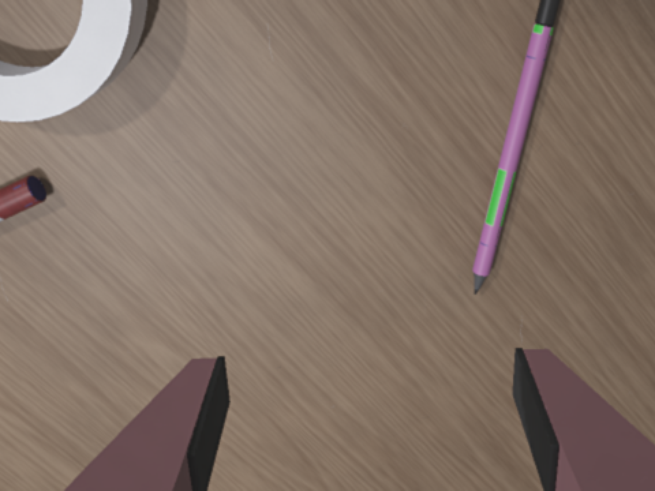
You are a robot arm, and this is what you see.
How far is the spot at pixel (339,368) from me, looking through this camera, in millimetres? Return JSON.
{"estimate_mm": 405}
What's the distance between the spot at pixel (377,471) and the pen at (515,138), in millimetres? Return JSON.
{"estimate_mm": 208}
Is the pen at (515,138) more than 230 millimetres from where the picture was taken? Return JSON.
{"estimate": true}
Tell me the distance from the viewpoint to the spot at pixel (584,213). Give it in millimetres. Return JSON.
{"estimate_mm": 362}
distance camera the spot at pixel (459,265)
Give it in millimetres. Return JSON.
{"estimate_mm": 377}
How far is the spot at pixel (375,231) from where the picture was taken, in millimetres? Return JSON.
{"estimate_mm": 373}
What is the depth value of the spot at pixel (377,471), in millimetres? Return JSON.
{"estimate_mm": 430}
